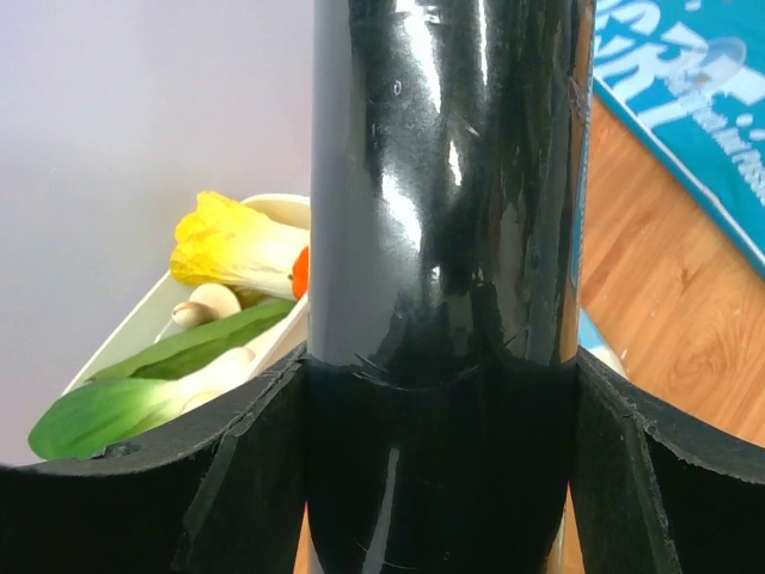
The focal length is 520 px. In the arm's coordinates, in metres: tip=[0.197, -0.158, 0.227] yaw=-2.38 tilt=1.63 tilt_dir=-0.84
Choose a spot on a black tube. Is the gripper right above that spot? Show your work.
Black tube: pixel (453, 77)
Spot straight below the gripper: (442, 352)
Gap right in the image ~ 0.040 m
Gap up in the image ~ 0.004 m
Image right, in the arm's axes = (cos(yaw), sin(yaw)) = (cos(-2.38), sin(-2.38)) = (-0.724, -0.690)
Image up, in the arm's axes = (-sin(yaw), cos(yaw)) = (0.690, -0.724)
Move = gap right * image right + gap up * image up = 0.040 * (-0.724, -0.690) + 0.004 * (0.690, -0.724) = (-0.026, -0.030) m
New position = tip + move = (0.197, -0.158) + (-0.026, -0.030) = (0.171, -0.188) m
Length of the move = sqrt((-0.026)**2 + (-0.030)**2) = 0.040 m
Lined up (within 0.02 m)? 0.040 >= 0.02, so no
